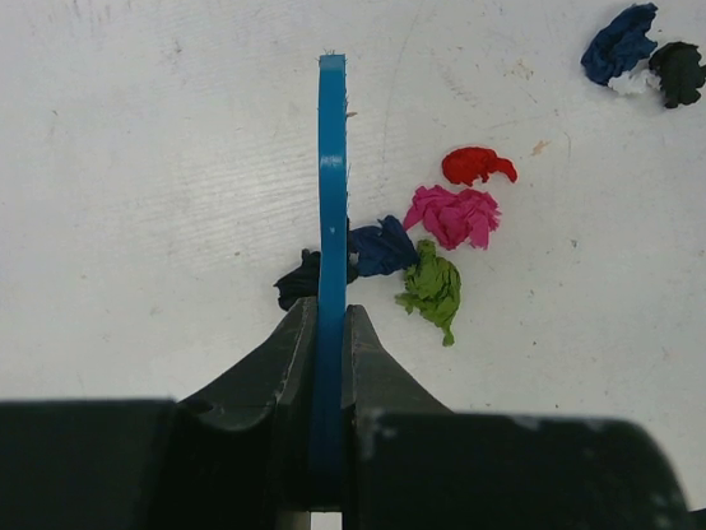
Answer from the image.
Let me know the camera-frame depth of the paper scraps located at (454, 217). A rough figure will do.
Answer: roughly 33 centimeters
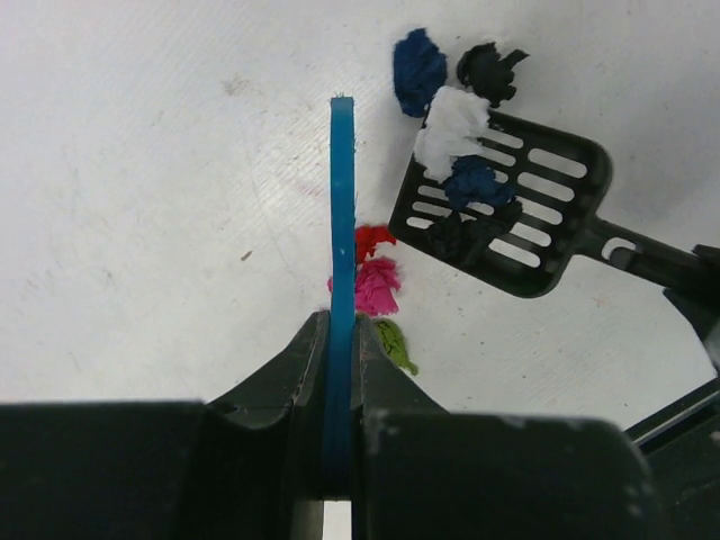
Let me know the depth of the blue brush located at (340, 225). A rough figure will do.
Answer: roughly 14 centimeters
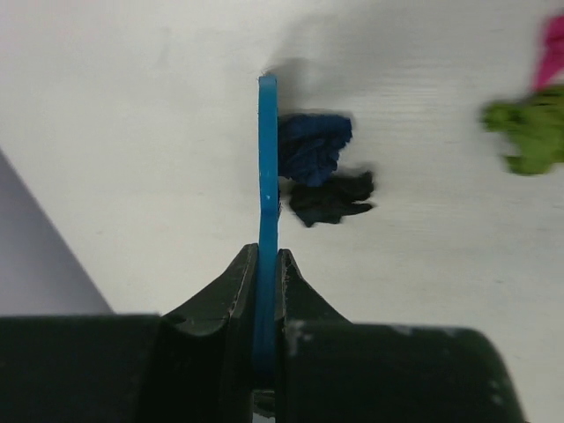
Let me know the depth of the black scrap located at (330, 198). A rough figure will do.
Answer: roughly 22 centimeters
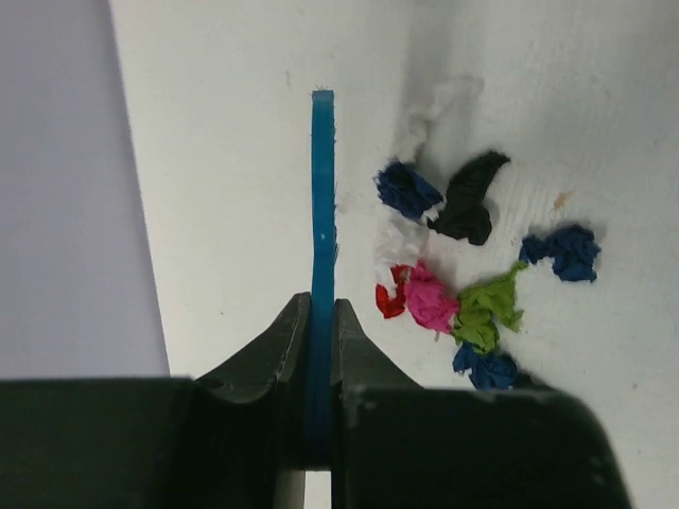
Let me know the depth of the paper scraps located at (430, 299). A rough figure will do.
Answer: roughly 29 centimeters
